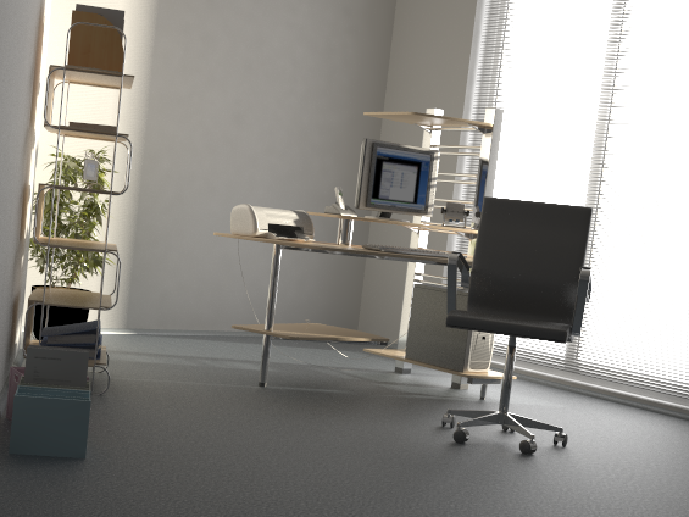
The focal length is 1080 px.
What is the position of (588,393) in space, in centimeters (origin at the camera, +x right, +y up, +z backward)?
(143, -79, -641)

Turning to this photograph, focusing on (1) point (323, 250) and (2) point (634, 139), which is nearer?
(1) point (323, 250)

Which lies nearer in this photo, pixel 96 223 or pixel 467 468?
pixel 467 468

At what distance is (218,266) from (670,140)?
291 cm

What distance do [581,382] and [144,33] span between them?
3404 mm

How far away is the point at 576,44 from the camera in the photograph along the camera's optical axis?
6.76 m

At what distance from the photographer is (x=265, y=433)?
4.24 meters

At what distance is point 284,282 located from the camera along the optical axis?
7.55m

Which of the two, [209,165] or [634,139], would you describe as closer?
[634,139]

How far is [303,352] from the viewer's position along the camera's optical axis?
22.4 feet

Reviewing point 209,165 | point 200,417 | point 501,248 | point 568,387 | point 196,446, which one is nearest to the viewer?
point 196,446

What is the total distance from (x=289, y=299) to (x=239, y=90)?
4.89 ft

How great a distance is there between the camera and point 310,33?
747cm

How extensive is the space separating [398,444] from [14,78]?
2035 mm

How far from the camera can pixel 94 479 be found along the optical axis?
325cm

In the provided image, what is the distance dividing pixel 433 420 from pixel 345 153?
3.19 metres

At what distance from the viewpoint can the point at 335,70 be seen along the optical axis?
7645mm

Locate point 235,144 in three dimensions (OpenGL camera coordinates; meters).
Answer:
(-0.72, 0.75, -7.17)

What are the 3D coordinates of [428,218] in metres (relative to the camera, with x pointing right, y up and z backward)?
(0.49, 0.23, -6.41)

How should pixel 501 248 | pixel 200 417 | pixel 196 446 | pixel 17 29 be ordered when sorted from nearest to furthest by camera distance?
pixel 17 29 → pixel 196 446 → pixel 200 417 → pixel 501 248

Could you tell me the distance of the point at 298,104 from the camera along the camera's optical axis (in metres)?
7.46

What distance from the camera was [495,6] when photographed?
291 inches

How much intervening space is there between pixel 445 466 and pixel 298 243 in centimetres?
158
